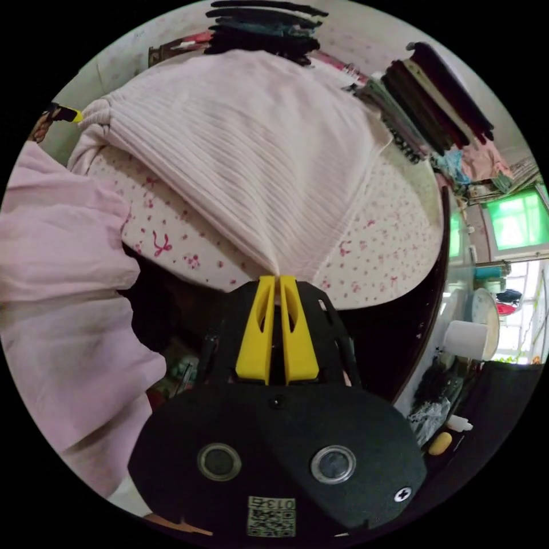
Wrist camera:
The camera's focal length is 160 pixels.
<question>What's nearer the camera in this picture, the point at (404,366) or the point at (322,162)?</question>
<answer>The point at (322,162) is nearer the lens.</answer>
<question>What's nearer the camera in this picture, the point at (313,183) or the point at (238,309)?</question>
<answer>The point at (238,309) is nearer the lens.</answer>
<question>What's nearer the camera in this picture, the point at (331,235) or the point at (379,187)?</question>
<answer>The point at (331,235) is nearer the lens.</answer>
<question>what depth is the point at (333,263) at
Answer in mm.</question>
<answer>221 millimeters.</answer>
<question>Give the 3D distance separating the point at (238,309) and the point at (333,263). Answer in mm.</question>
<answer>They're about 175 millimeters apart.</answer>
